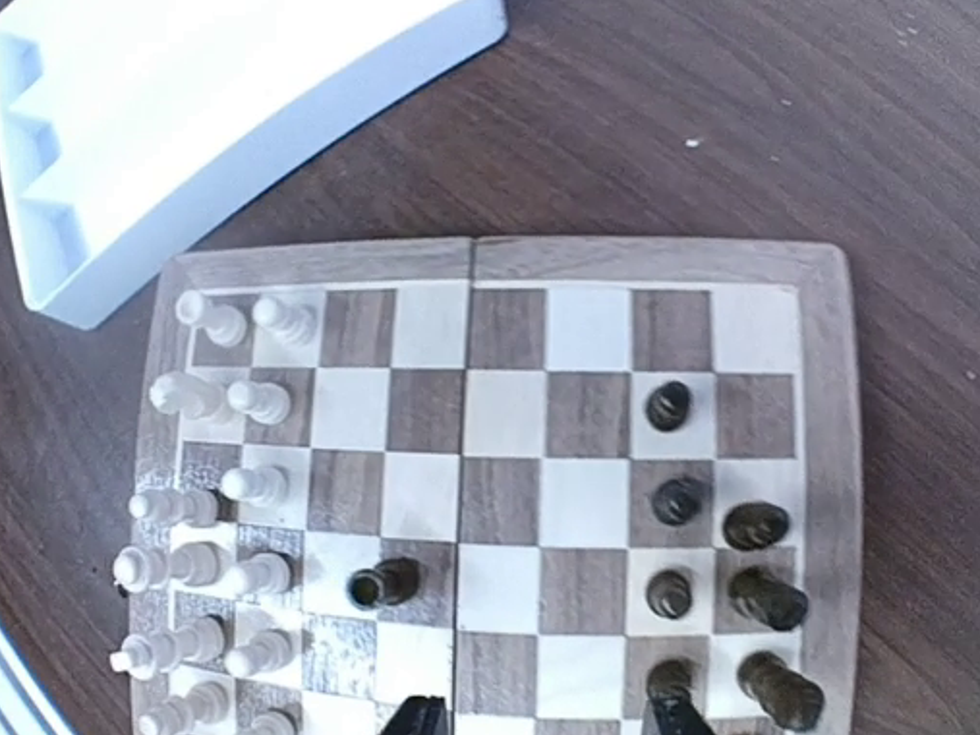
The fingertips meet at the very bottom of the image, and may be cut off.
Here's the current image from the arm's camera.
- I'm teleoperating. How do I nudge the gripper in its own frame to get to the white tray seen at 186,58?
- 201 mm left / 131 mm up / 293 mm forward
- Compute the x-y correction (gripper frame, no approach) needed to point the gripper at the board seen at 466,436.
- 25 mm left / 23 mm down
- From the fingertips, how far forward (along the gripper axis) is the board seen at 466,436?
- 139 mm
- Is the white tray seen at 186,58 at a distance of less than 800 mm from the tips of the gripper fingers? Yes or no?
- Yes
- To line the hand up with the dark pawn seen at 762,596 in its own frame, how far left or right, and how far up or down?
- 72 mm right / 56 mm down
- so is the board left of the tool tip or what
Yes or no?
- Yes
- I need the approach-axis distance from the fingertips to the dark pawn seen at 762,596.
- 88 mm
